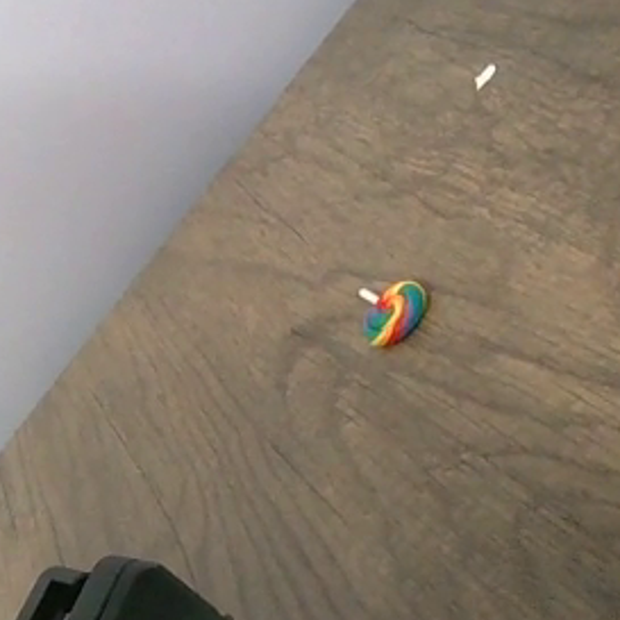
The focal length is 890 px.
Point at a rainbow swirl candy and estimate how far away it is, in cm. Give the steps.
Position in the image: (396, 314)
Edges: (370, 339), (421, 288)
Apparent span = √((421 − 370)² + (339 − 288)²) = 72 px
Real span ≈ 2.7 cm
Distance from the camera = focal length × real span ÷ apparent span = 890 × 2.7 ÷ 72 = 33.4 cm
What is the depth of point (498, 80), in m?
0.371
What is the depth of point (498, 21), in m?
0.395
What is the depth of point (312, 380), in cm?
36.2
